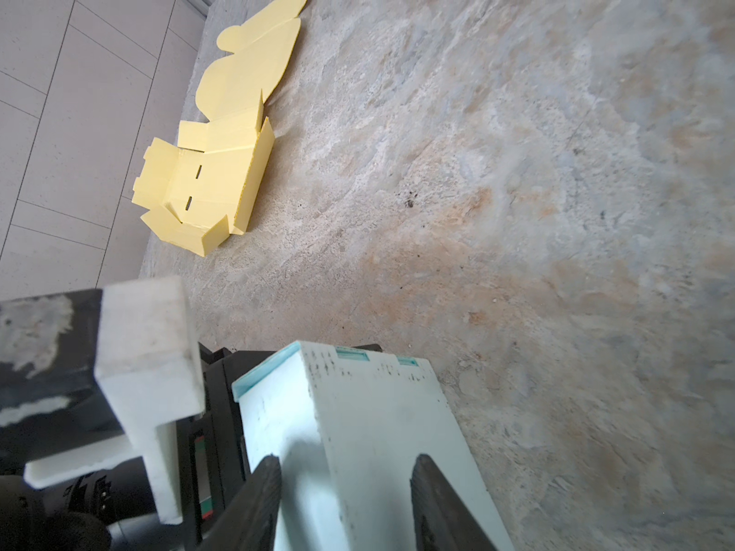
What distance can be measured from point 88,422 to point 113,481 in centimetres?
8.2

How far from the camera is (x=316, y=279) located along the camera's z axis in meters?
0.248

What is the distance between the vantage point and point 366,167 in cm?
24.6

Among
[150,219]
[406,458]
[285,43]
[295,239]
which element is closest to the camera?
[406,458]

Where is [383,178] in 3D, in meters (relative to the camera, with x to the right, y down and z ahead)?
(0.010, -0.065, 0.233)

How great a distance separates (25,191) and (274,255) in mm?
491

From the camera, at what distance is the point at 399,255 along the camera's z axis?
0.208 m

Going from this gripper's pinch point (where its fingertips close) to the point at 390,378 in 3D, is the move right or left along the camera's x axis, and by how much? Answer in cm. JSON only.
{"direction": "right", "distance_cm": 1.9}

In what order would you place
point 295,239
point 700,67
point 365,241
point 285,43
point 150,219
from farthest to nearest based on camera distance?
point 150,219 → point 285,43 → point 295,239 → point 365,241 → point 700,67

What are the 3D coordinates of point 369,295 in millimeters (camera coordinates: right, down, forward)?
(0, 14, 214)

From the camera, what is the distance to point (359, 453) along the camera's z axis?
0.093 meters

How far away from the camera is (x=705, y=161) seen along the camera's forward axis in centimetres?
13.7

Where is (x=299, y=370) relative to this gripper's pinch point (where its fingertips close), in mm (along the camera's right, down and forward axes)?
(-13, -28, 6)

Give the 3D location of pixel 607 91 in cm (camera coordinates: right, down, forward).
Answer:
(11.2, -8.0, 16.3)

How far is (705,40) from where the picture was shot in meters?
0.148

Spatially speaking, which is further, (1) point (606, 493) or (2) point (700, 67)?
(2) point (700, 67)

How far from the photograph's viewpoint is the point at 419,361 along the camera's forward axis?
0.166 metres

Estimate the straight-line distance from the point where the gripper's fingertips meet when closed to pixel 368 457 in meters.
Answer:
0.011

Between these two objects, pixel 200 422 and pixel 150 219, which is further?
pixel 150 219

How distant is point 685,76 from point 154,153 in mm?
539

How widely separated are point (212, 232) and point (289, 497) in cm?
27.4

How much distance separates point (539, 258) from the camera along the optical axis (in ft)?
0.527

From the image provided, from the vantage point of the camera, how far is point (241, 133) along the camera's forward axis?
14.70 inches

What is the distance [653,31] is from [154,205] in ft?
1.722

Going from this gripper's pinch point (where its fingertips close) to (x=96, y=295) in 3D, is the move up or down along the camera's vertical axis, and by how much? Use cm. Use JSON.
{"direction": "up", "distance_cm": 5.2}

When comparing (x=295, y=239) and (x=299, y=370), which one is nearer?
(x=299, y=370)

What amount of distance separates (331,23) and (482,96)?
8.10 inches
